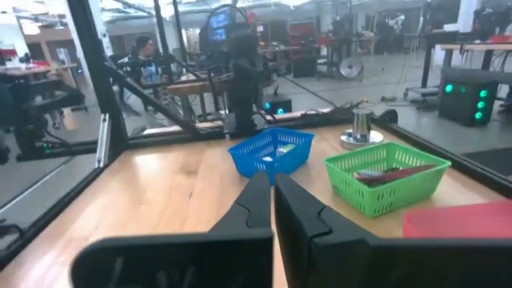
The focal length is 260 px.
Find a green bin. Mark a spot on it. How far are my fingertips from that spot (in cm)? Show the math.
Where the fingertips would meet: at (281, 186), depth: about 10.9 cm
Green bin: at (378, 200), depth: about 35.1 cm
Forward = object depth - fingertip depth = 35.1 - 10.9 = 24.2 cm
Right of the fingertips: about 15.5 cm
Down from the fingertips: about 6.1 cm
Total distance = sqrt(forward^2 + right^2 + down^2) = sqrt(24.2^2 + 15.5^2 + 6.1^2) = 29.4 cm
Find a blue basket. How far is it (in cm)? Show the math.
Pixel: (258, 147)
Edges: (238, 172), (312, 135)
Size in the image = sqrt((312 - 238)^2 + (172 - 135)^2) = 83 px
Real size: about 17.4 cm
Distance = focal length * real size / size in the image = 260 * 17.4 / 83 = 54.5 cm
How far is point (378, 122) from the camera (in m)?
0.710
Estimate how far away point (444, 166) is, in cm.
37.1
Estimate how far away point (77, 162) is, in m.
0.702
